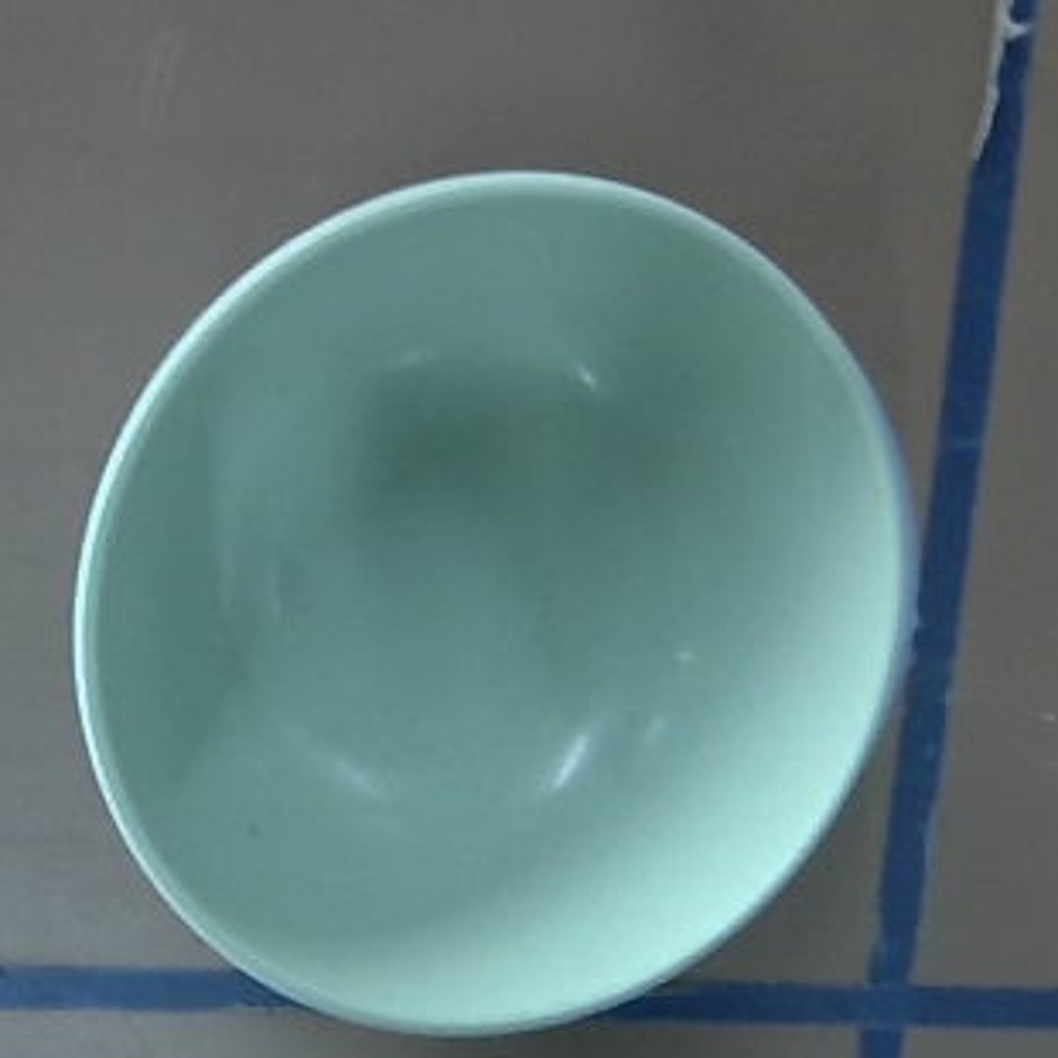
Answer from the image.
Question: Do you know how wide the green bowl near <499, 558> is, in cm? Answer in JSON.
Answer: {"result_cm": 13.4}

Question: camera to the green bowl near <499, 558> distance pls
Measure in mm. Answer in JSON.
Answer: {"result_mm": 306}

